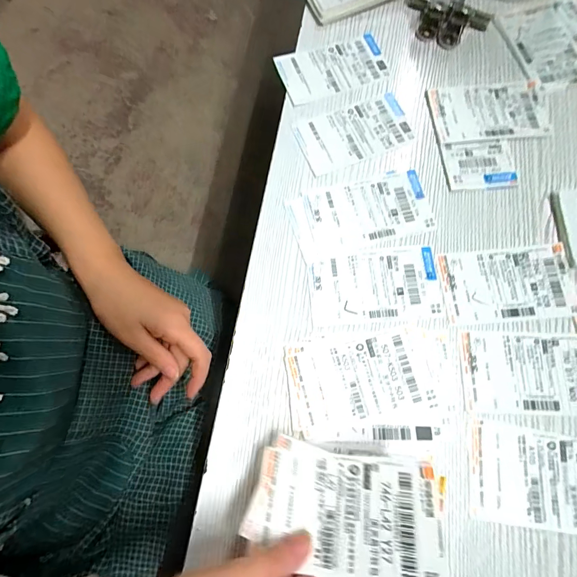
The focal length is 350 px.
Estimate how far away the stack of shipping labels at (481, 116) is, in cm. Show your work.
Edges: (430, 117), (547, 107)
Actual span ≈ 13.6 cm
Apparent span = √((547 - 430)² + (117 - 107)²) = 117 px
Depth = focal length · actual span / apparent span = 350 · 13.6 / 117 = 40.7 cm
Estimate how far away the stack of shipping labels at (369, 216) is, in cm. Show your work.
Edges: (292, 230), (424, 194)
Actual span ≈ 14.6 cm
Apparent span = √((424 - 292)² + (230 - 194)²) = 137 px
Depth = focal length · actual span / apparent span = 350 · 14.6 / 137 = 37.3 cm
